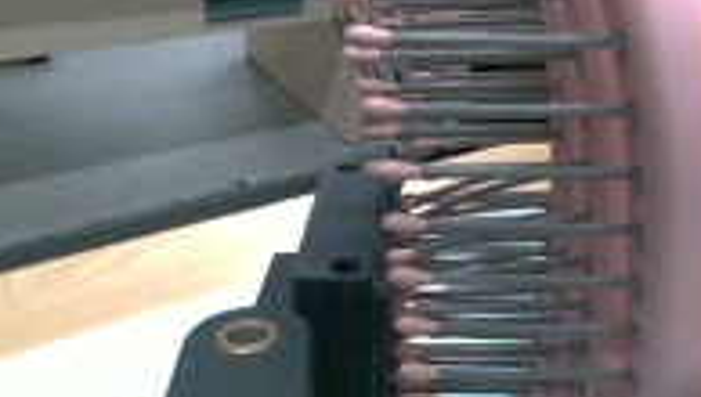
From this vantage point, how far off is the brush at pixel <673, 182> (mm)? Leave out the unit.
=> 66
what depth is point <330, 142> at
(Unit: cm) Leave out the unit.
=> 188.7
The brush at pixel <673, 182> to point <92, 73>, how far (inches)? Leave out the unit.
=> 84.6
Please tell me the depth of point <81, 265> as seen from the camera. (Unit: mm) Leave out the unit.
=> 505
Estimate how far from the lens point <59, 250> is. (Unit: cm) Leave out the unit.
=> 147.4
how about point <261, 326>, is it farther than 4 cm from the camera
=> yes
